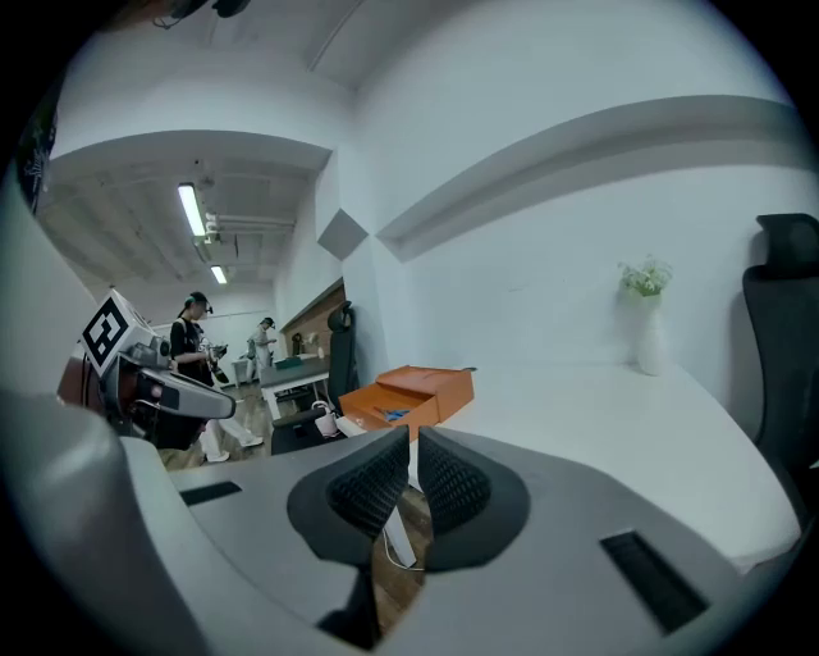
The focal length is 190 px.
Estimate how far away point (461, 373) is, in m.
0.542
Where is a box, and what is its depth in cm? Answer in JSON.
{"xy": [407, 395], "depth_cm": 58.5}
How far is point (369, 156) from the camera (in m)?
1.096
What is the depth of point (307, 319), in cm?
332.2
